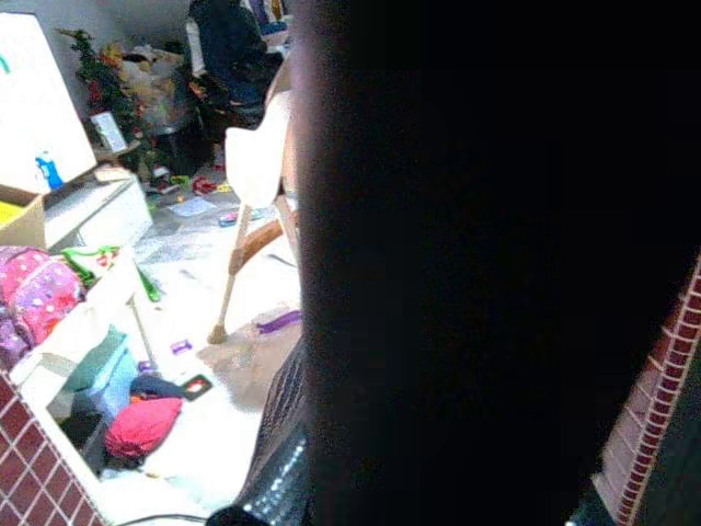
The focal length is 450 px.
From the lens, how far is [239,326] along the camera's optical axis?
1.43 meters

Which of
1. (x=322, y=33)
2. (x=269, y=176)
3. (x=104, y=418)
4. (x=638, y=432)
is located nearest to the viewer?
(x=322, y=33)

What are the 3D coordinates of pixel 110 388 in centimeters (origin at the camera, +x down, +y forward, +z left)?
(31.4, 107.8, 58.6)

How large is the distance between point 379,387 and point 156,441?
1.16m

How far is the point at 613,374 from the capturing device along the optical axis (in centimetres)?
5.6

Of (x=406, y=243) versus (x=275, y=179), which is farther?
(x=275, y=179)

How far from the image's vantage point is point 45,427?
0.76 metres

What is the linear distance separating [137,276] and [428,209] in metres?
1.20

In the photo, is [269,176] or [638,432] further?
[269,176]

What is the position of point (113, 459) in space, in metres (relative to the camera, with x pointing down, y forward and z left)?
(0.469, 1.039, 0.557)

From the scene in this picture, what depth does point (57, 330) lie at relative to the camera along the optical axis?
0.83 meters

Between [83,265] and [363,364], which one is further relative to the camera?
[83,265]

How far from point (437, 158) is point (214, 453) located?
44.29 inches

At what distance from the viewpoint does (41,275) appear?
2.762ft

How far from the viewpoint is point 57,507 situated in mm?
719

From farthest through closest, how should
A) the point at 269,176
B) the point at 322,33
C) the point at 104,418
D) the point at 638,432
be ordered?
1. the point at 104,418
2. the point at 269,176
3. the point at 638,432
4. the point at 322,33

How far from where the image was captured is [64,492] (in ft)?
2.41

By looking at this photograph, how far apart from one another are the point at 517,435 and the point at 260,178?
0.93 meters

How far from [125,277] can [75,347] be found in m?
0.24

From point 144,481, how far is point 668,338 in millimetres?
1032

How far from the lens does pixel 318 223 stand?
0.183 feet

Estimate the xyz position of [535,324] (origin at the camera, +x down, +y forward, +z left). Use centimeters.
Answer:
(0.8, 5.6, -2.3)

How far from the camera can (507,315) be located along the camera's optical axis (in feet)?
0.18
